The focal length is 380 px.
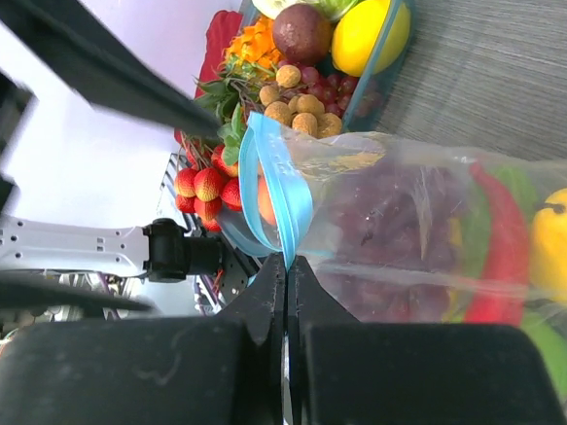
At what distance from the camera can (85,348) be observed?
0.034 metres

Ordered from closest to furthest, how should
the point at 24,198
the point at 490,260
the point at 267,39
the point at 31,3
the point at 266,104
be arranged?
the point at 31,3 → the point at 490,260 → the point at 266,104 → the point at 267,39 → the point at 24,198

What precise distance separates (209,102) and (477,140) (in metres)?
0.301

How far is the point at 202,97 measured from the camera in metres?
0.465

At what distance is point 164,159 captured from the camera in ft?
2.724

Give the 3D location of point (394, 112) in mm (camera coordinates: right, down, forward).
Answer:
(118, -106, 401)

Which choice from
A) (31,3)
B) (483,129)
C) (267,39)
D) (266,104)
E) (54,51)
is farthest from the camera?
(267,39)

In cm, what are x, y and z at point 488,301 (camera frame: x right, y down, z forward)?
(13.7, 6.0, 24.7)

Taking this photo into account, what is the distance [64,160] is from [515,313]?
761 millimetres

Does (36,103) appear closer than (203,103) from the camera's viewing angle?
No

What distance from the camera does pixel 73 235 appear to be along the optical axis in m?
0.464

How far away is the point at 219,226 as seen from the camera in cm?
53.0

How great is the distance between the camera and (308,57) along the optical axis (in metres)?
0.385

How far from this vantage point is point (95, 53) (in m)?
0.147

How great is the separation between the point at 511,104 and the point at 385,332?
34.6 centimetres

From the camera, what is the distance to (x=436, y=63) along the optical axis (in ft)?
1.208

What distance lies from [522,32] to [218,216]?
0.381 m

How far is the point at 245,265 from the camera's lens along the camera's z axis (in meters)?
0.581

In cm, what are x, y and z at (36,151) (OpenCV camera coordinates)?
(-44.3, -11.0, 69.3)

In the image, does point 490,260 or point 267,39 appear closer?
point 490,260

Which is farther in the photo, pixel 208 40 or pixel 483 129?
pixel 208 40

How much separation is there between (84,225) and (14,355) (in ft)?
2.886

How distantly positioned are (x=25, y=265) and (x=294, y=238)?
42.0 cm
